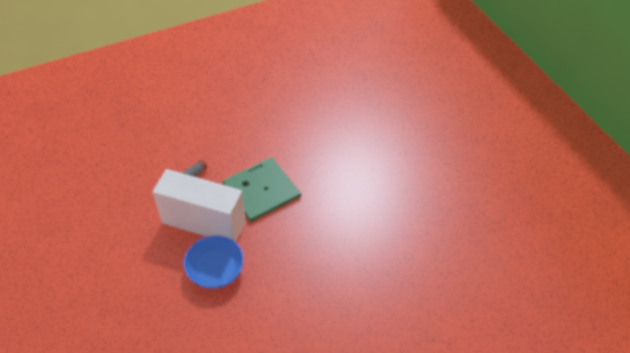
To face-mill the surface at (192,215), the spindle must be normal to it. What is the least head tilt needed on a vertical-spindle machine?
90°
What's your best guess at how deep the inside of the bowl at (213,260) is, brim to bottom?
19 mm
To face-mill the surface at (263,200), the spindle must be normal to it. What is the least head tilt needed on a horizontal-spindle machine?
89°
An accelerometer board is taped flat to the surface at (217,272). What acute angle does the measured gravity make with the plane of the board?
90°
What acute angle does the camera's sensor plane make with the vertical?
52°
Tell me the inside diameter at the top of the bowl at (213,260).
83 mm
